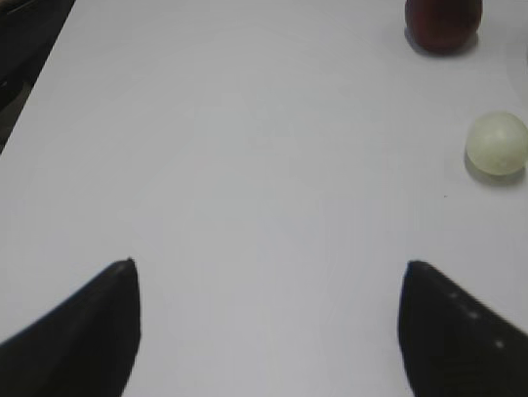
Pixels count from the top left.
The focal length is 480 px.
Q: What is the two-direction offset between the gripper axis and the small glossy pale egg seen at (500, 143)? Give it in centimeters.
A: Right by 19.1 centimeters; down by 4.3 centimeters
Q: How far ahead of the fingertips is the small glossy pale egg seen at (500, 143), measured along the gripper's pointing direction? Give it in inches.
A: About 10.7 inches
